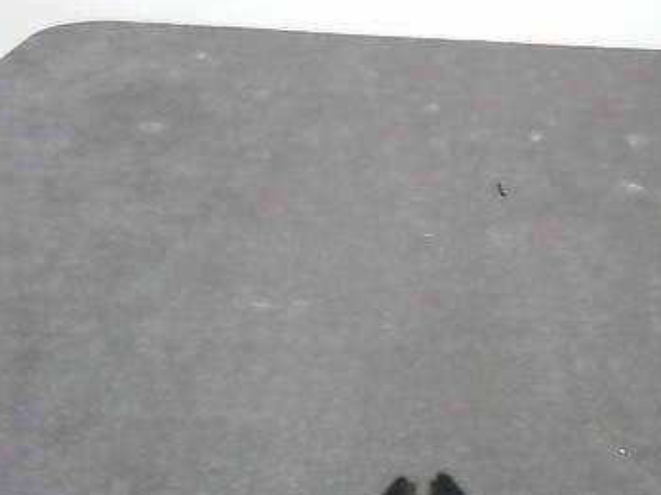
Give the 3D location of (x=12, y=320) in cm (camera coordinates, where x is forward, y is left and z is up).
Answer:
(37.0, 12.9, -3.1)

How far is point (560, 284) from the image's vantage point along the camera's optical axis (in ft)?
1.285

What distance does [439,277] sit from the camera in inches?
15.63

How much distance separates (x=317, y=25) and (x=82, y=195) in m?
0.321

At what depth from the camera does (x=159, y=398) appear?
0.324 meters

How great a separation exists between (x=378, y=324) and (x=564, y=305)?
85mm

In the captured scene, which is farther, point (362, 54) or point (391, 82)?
point (362, 54)

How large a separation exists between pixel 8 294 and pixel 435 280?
185 millimetres

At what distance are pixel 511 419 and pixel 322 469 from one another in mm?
73

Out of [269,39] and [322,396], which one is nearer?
[322,396]

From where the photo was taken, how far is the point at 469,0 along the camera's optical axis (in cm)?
70.5

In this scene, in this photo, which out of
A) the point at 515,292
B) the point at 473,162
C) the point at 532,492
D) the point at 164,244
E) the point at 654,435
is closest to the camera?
the point at 532,492

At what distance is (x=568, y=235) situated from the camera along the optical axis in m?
0.432

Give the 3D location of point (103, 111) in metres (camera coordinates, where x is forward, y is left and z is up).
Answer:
(0.574, 0.142, 0.086)

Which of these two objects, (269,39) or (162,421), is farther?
(269,39)

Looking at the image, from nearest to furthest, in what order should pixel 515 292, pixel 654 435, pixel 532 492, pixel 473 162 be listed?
pixel 532 492, pixel 654 435, pixel 515 292, pixel 473 162

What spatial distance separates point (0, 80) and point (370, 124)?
256 millimetres

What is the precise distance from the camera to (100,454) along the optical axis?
11.80 inches

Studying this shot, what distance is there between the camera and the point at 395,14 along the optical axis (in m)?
0.716

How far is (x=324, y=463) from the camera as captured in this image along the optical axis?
0.961ft

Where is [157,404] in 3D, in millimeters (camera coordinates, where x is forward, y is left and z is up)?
(322, 63, -58)

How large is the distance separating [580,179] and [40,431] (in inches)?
12.53

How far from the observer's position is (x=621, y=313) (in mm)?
370
